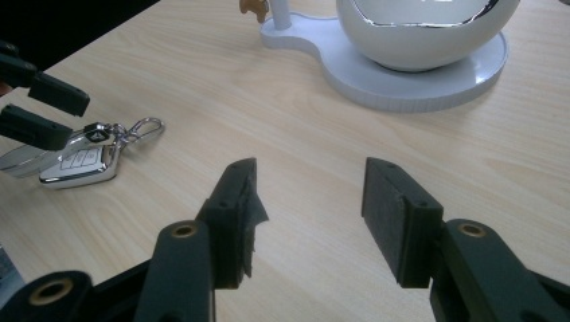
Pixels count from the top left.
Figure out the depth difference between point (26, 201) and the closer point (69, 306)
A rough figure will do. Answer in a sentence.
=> That's about 21 cm.
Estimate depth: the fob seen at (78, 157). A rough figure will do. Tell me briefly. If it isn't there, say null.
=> Somewhere near 26 cm.
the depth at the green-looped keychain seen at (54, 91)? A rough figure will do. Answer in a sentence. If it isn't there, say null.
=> null
